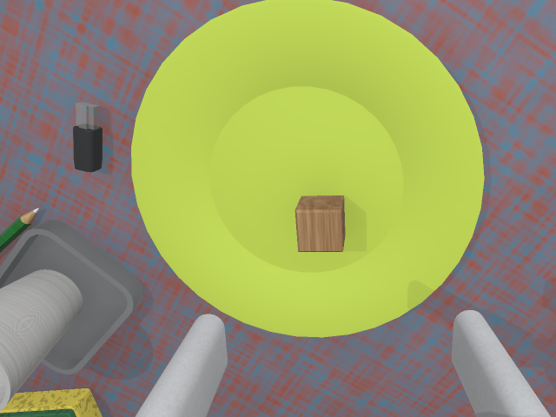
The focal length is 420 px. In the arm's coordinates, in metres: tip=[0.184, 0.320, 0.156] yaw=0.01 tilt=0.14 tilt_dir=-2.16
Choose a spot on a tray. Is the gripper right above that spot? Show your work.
Tray: pixel (89, 284)
Going straight down, the gripper lands at: (354, 190)
Gap right in the image ≈ -0.205 m
Gap up in the image ≈ -0.079 m
Image right, in the arm's axes = (cos(yaw), sin(yaw)) = (cos(0.01), sin(0.01)) = (1.000, 0.010)
Image up, in the arm's axes = (-sin(yaw), cos(yaw)) = (-0.010, 1.000)
Move = gap right × image right + gap up × image up = -0.205 × (1.000, 0.010) + (-0.079) × (-0.010, 1.000) = (-0.204, -0.081) m
Goal = tip + move = (0.184, 0.320) + (-0.204, -0.081) = (-0.020, 0.239) m
Distance to move = √((-0.204)² + (-0.081)²) = 0.219 m
Lined up (within 0.02 m)? 0.219 ≥ 0.02, so no
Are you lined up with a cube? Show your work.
Cube: pixel (321, 223)
Going straight down, the gripper lands at: (354, 190)
Gap right in the image ≈ -0.020 m
Gap up in the image ≈ -0.012 m
Image right, in the arm's axes = (cos(yaw), sin(yaw)) = (cos(0.01), sin(0.01)) = (1.000, 0.010)
Image up, in the arm's axes = (-sin(yaw), cos(yaw)) = (-0.010, 1.000)
Move = gap right × image right + gap up × image up = -0.020 × (1.000, 0.010) + (-0.012) × (-0.010, 1.000) = (-0.020, -0.012) m
Goal = tip + move = (0.184, 0.320) + (-0.020, -0.012) = (0.164, 0.308) m
Distance to move = √((-0.020)² + (-0.012)²) = 0.023 m
Lined up (within 0.02 m)? 0.023 ≥ 0.02, so no
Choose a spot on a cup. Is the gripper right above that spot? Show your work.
Cup: pixel (14, 336)
Going straight down, the gripper lands at: (354, 190)
Gap right in the image ≈ -0.209 m
Gap up in the image ≈ -0.076 m
Image right, in the arm's axes = (cos(yaw), sin(yaw)) = (cos(0.01), sin(0.01)) = (1.000, 0.010)
Image up, in the arm's axes = (-sin(yaw), cos(yaw)) = (-0.010, 1.000)
Move = gap right × image right + gap up × image up = -0.209 × (1.000, 0.010) + (-0.076) × (-0.010, 1.000) = (-0.208, -0.078) m
Goal = tip + move = (0.184, 0.320) + (-0.208, -0.078) = (-0.024, 0.242) m
Distance to move = √((-0.208)² + (-0.078)²) = 0.222 m
Lined up (within 0.02 m)? 0.222 ≥ 0.02, so no
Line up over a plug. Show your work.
Plug: pixel (88, 138)
Going straight down, the gripper lands at: (354, 190)
Gap right in the image ≈ -0.171 m
Gap up in the image ≈ 0.037 m
Image right, in the arm's axes = (cos(yaw), sin(yaw)) = (cos(0.01), sin(0.01)) = (1.000, 0.010)
Image up, in the arm's axes = (-sin(yaw), cos(yaw)) = (-0.010, 1.000)
Move = gap right × image right + gap up × image up = -0.171 × (1.000, 0.010) + 0.037 × (-0.010, 1.000) = (-0.171, 0.035) m
Goal = tip + move = (0.184, 0.320) + (-0.171, 0.035) = (0.013, 0.355) m
Distance to move = √((-0.171)² + 0.035²) = 0.175 m
Lined up before the move (within 0.02 m)? 0.175 ≥ 0.02, so no
